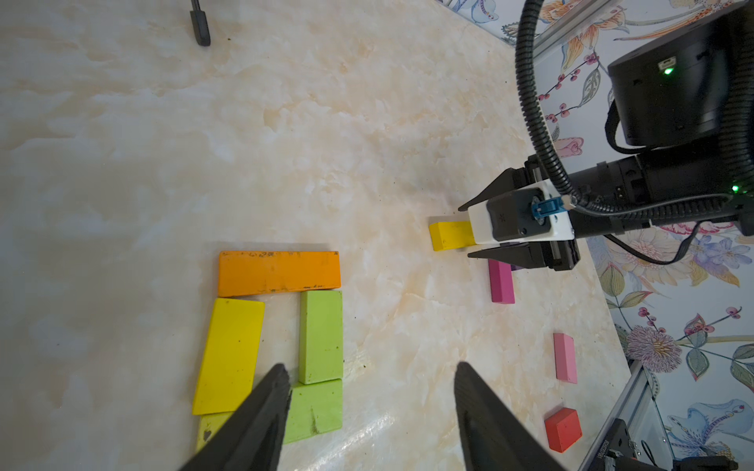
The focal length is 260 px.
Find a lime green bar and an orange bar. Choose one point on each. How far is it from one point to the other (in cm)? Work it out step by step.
Lime green bar: pixel (321, 337), depth ≈ 19.5 cm
Orange bar: pixel (279, 272), depth ≈ 19.1 cm
Gap across the image ≈ 5.4 cm
Depth gap = 19.5 − 19.1 = 0.4 cm
Straight-line distance = √(gap across the image² + depth gap²) = √(5.4² + 0.4²) = 5.4 cm
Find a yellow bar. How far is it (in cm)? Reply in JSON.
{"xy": [229, 354], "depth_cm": 16.2}
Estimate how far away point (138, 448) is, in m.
0.14
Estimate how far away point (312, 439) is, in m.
0.19
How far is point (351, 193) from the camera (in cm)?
26.0
